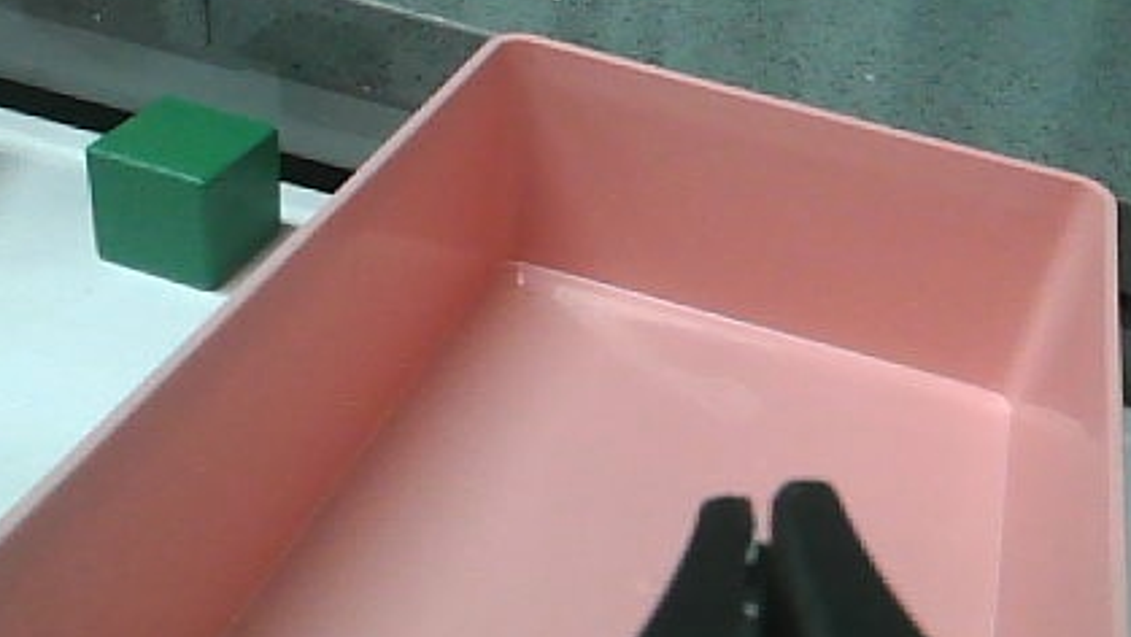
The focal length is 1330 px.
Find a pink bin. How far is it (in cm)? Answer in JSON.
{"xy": [314, 597], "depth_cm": 39.3}
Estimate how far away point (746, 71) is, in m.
0.534
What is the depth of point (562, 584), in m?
0.415
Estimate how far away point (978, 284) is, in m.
0.515
